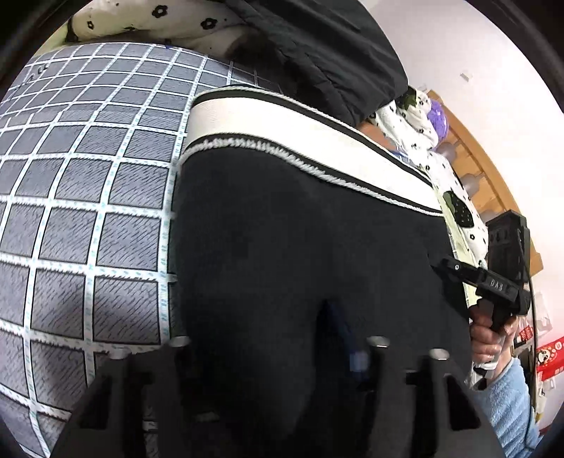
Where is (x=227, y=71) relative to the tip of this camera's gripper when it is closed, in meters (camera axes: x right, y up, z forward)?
(-0.073, 0.285, 0.104)

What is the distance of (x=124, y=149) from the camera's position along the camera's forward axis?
115mm

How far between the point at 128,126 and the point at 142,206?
86mm

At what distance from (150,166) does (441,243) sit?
12.49 inches

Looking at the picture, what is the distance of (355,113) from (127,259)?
353 millimetres

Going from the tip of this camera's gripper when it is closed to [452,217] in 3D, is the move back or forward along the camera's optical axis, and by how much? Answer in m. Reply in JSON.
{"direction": "forward", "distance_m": 0.555}

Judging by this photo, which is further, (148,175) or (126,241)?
(148,175)

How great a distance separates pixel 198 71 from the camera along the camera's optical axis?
203 mm

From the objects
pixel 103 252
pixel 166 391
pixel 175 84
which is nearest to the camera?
pixel 166 391

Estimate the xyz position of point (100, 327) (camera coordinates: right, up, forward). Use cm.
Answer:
(-8.2, -3.8, 7.0)

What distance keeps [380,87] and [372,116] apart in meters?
0.261

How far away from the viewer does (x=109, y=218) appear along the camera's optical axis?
9.3 centimetres

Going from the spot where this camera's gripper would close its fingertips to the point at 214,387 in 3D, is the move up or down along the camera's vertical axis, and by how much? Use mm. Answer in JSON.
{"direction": "down", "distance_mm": 22}

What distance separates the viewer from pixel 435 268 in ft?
0.637

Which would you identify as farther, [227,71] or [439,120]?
[439,120]

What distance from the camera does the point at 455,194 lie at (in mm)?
751

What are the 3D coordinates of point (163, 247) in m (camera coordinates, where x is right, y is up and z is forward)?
(-0.061, -0.001, 0.105)

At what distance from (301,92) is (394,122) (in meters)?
0.429

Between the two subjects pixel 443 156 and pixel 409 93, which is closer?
pixel 409 93

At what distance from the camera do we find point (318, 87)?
0.794ft

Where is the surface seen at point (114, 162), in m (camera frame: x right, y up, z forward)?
(-0.110, 0.055, 0.107)

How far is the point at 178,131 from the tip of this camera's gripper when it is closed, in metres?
0.153

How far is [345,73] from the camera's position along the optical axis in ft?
0.801

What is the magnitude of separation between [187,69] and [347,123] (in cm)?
24.8

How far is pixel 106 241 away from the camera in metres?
0.088

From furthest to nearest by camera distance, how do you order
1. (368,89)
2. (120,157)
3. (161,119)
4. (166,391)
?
(368,89), (161,119), (120,157), (166,391)

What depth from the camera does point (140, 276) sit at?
9.2cm
